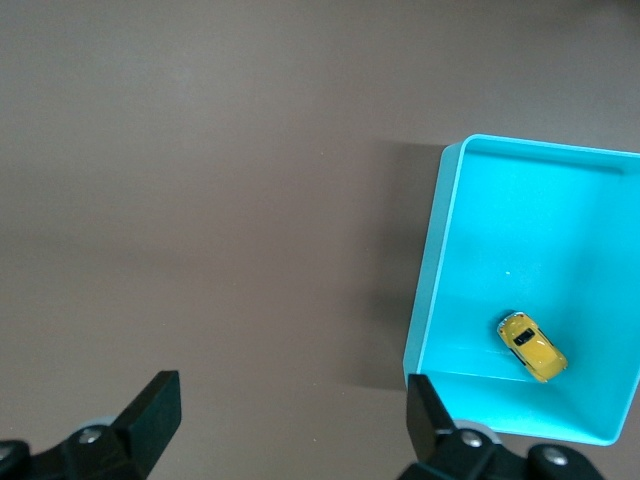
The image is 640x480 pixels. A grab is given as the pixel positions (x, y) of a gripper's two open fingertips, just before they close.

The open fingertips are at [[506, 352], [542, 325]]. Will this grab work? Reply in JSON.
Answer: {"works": true}

